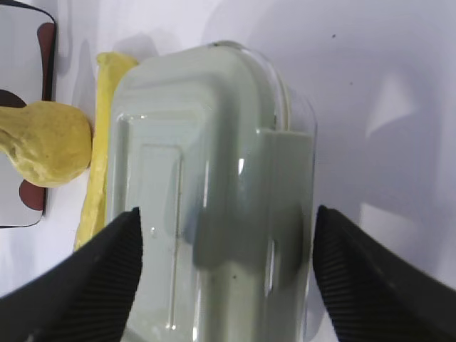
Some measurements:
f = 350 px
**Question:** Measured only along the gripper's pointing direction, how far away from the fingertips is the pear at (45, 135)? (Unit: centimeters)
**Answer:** 16.9 centimeters.

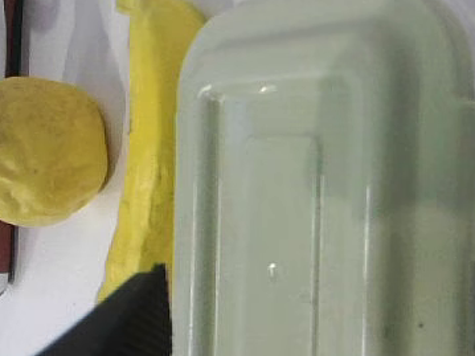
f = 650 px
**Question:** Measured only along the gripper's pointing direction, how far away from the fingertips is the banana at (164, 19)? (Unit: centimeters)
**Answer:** 16.1 centimeters.

